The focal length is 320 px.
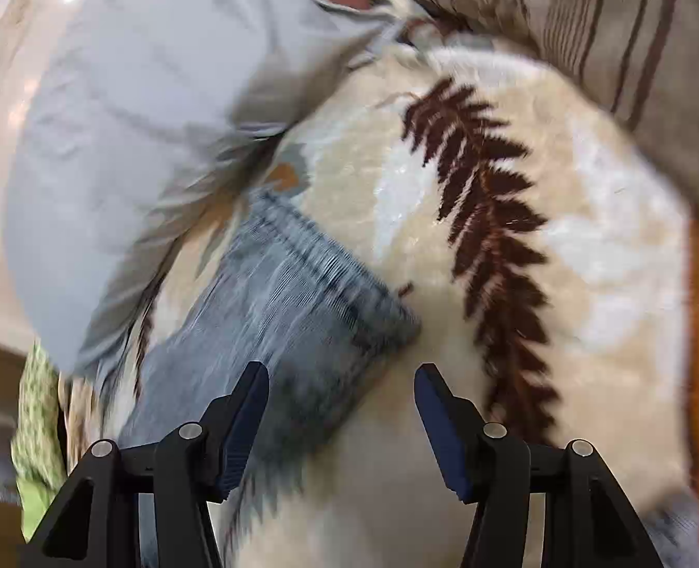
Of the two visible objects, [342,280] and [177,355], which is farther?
[177,355]

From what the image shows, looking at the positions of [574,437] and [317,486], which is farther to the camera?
[317,486]

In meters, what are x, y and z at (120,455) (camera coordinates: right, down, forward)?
(-0.061, 0.047, 0.060)

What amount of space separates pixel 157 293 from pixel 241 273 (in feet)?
0.574

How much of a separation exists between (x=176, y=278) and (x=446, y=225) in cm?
26.7

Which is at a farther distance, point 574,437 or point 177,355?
point 177,355

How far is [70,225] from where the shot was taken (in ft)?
0.806

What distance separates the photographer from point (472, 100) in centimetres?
15.1

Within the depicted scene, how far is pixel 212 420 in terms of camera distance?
0.079 meters

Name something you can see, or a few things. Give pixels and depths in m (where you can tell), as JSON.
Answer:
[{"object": "blanket", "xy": [515, 418], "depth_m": 0.102}, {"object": "striped brown cushion", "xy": [618, 8]}, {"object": "leg cuff", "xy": [311, 303], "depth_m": 0.146}]

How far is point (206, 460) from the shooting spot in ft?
0.216

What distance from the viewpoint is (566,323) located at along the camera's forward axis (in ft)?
0.334

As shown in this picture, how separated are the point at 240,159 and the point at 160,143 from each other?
0.232 ft

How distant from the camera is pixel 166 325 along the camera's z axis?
0.932ft

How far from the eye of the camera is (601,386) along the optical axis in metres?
0.086

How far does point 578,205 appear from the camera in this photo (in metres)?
0.109

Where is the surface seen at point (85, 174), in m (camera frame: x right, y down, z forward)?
(-0.261, -0.110, 0.223)

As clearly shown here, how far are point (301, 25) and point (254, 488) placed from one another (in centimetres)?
32.8
